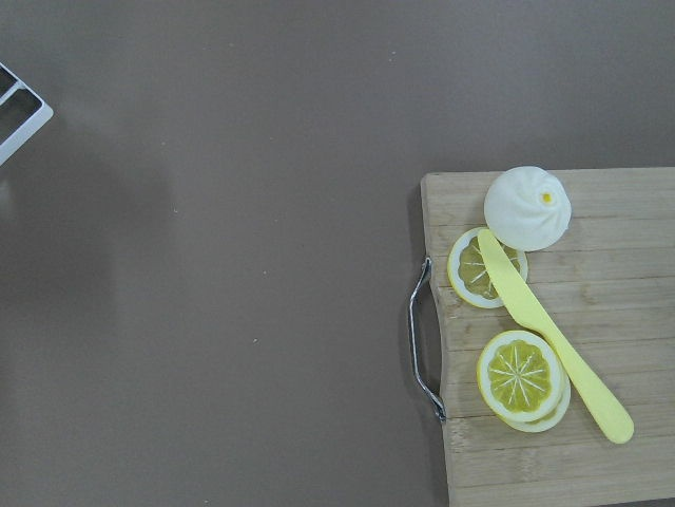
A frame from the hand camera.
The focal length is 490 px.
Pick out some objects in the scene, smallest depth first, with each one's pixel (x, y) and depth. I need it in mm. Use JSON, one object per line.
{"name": "white steamed bun", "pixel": [527, 208], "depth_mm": 326}
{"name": "lemon slice", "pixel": [520, 377], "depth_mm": 327}
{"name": "lemon slice", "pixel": [559, 411], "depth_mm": 329}
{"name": "yellow knife", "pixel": [614, 420], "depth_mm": 334}
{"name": "lemon slice", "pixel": [468, 277], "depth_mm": 348}
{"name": "white plastic frame", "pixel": [43, 113], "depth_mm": 350}
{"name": "wooden cutting board", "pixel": [608, 283], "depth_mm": 362}

